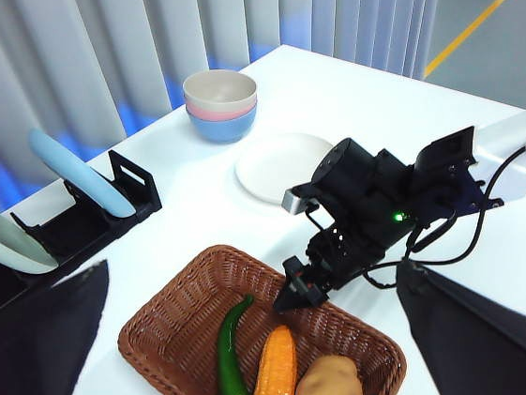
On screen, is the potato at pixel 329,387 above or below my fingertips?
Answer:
below
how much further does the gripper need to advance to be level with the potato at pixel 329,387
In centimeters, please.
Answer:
22.6
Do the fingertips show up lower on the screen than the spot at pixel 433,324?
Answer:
no
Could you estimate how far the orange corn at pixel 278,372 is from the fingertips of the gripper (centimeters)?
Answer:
38.4
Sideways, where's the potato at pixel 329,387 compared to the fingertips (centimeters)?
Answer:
right 7.7
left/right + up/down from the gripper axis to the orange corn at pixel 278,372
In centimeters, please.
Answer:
right 2.6, then down 28.5
